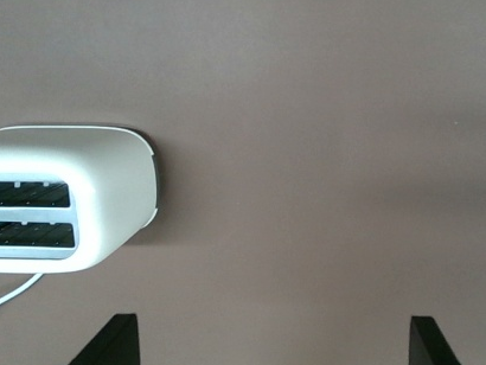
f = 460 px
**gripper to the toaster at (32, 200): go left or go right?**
I'd say left.

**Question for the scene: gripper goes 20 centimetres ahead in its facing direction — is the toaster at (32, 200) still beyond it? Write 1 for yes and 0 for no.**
1

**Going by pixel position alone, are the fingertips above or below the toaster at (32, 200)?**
In the photo, the fingertips are below the toaster at (32, 200).

